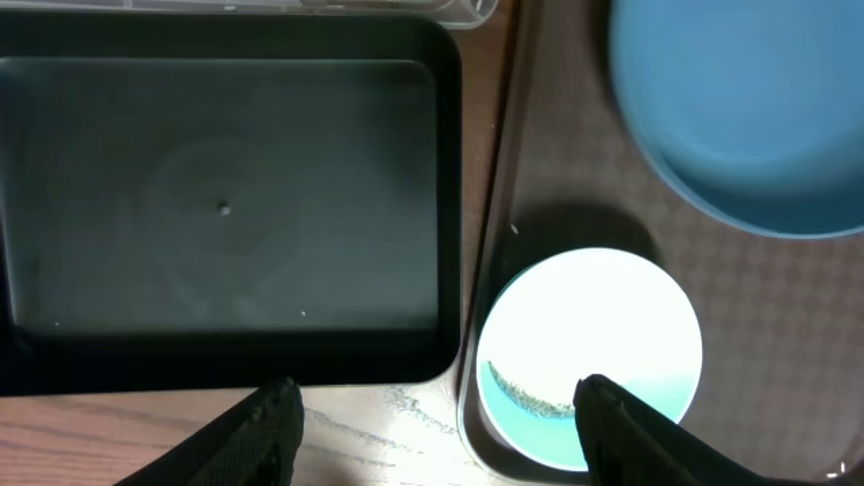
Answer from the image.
(1) Fingertips to the brown tray at [581, 195], what's the distance? Report lengths in m. Round it.
Solution: about 0.20 meters
(2) At what distance from the camera does the blue dish at [739, 69] appear? Report lengths in m. Round it.
Solution: about 0.26 meters
(3) Compared with the jaws, is the blue dish at [739, 69] on the left or the right?
Solution: right
(4) how far r the fingers from the black tray at [232, 168]
Report lengths in m. Round it.
Solution: about 0.21 meters
(5) up/down in my cam frame to face the blue dish at [739, 69]
Solution: up
